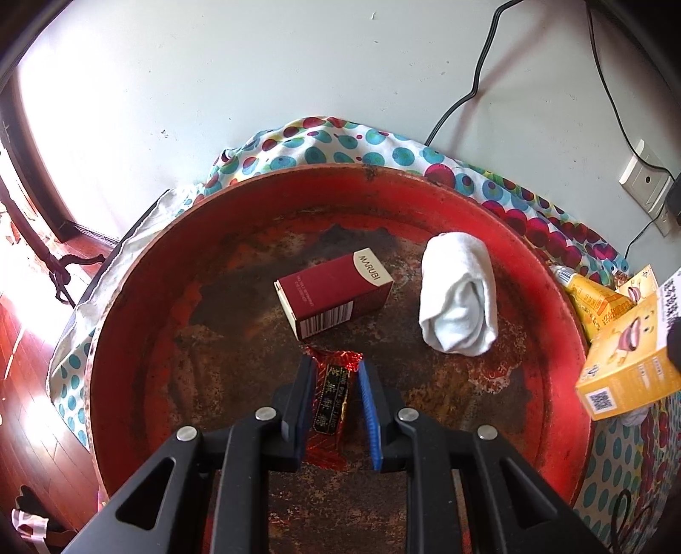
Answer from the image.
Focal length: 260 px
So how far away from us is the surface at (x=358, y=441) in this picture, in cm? ~12.7 cm
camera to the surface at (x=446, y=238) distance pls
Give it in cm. ~13.6 cm
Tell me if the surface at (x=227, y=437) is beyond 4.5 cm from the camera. yes
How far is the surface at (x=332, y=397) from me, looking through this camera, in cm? ~12.1 cm
